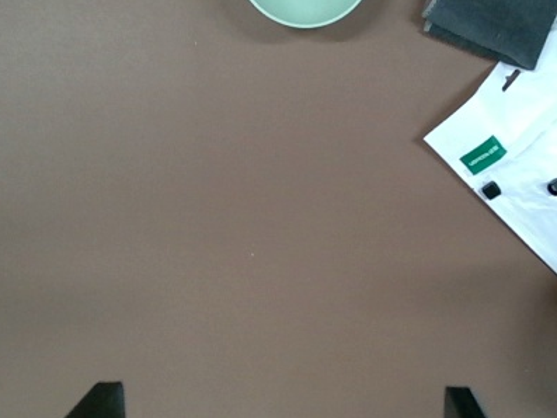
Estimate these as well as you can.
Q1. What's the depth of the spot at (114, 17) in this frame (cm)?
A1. 51.2 centimeters

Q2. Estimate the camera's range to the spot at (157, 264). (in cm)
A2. 56.2 centimeters

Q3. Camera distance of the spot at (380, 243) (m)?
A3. 0.543 meters

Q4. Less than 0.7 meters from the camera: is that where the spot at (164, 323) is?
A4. Yes

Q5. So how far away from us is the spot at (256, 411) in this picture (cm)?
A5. 59.2 centimeters

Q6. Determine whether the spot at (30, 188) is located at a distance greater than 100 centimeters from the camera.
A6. No

